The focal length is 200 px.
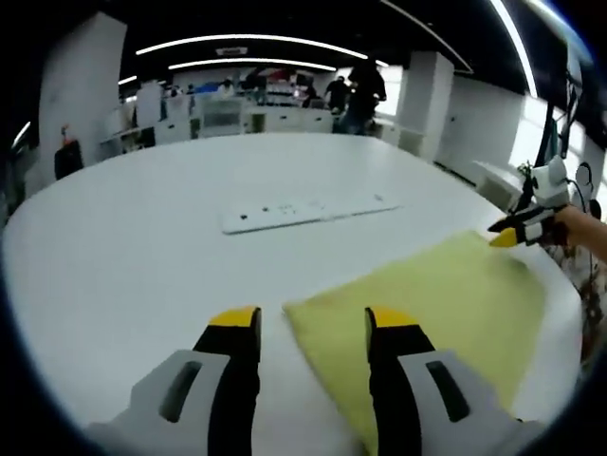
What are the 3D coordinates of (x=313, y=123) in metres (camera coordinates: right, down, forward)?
(0.013, -1.116, 2.090)

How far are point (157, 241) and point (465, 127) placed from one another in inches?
206.76

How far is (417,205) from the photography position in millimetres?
351

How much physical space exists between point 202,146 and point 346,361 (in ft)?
2.17

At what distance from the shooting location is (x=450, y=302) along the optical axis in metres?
0.17

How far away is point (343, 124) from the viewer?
2.09 m

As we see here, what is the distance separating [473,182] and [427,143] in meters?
1.42

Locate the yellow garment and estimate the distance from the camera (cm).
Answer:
(427,304), 16.4 cm

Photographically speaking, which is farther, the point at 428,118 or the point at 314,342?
the point at 428,118

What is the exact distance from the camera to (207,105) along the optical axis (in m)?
1.54

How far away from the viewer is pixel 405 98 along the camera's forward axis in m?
3.52

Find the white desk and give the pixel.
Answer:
[123,247]

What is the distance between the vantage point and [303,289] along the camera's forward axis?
17.6cm

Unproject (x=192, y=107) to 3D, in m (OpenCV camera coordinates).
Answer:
(-1.213, -1.158, 1.520)

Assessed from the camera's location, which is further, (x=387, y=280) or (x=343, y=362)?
(x=387, y=280)

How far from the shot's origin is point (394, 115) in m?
4.19

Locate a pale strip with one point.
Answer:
(308,211)

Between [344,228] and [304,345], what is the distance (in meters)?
0.16

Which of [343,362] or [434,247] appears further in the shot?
[434,247]

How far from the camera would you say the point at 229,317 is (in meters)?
0.09
